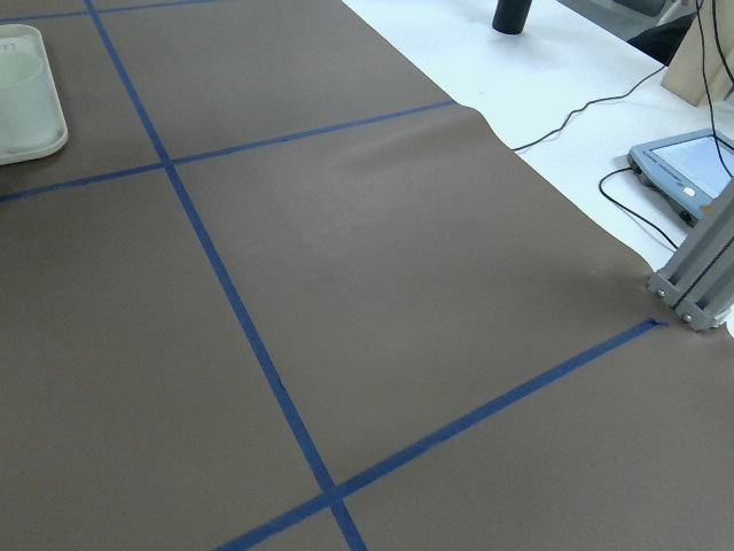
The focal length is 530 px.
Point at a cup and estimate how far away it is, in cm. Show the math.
Location: (29, 126)
Opposite edges: (29, 52), (29, 148)
Apparent size = 148 - 52 = 96 px
Physical size ~ 9.7 cm
Distance = focal length * physical size / apparent size = 530 * 9.7 / 96 = 53.6 cm
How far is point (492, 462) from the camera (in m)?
0.395
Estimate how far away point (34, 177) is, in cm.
54.5
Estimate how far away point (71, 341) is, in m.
0.422
